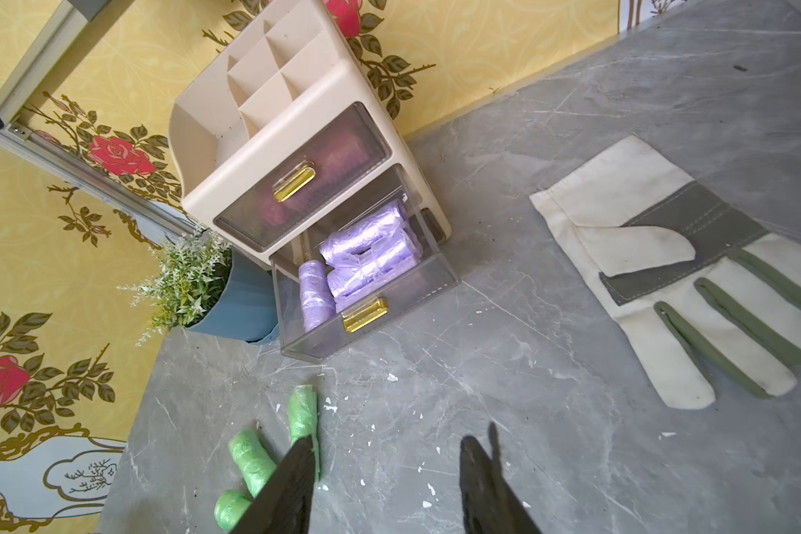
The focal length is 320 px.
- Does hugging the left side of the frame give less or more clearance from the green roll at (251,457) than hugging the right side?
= less
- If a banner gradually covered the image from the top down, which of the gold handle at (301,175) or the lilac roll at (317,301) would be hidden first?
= the gold handle
